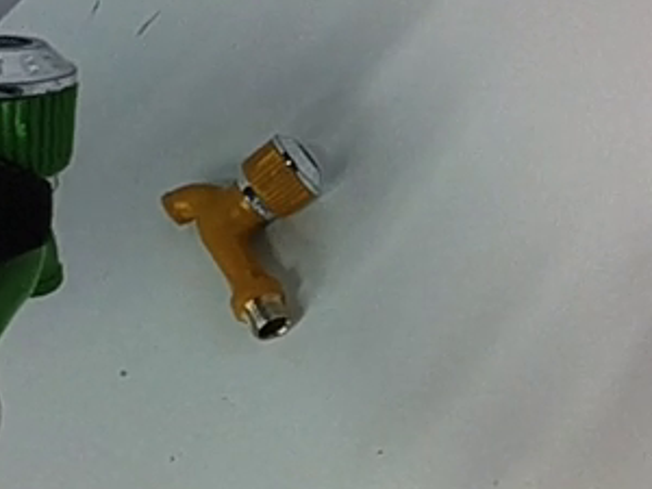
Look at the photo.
Question: 0.9m: is the spot at pixel column 138, row 368 farther than that from the camera? (Y/N)
Answer: N.

Question: I need the actual distance from the spot at pixel column 259, row 194 to the spot at pixel column 138, row 368, not the on-screen one. I need it in metres. Tell me briefly.
Answer: Somewhere around 0.114m.

Question: If you stretched a string from the spot at pixel column 453, row 429 straight to the spot at pixel column 448, row 72, how long would it be? I need it in metres. Tell me briefly.
Answer: Close to 0.203m.

Question: Along the viewing direction, how far away is the spot at pixel column 448, row 72? I need it in metres. Tell me briefly.
Answer: About 0.421m from the camera.

Question: How far off is the spot at pixel column 453, row 429 from whoever took this picture? I need it in metres. Tell me briefly.
Answer: 0.332m, roughly.

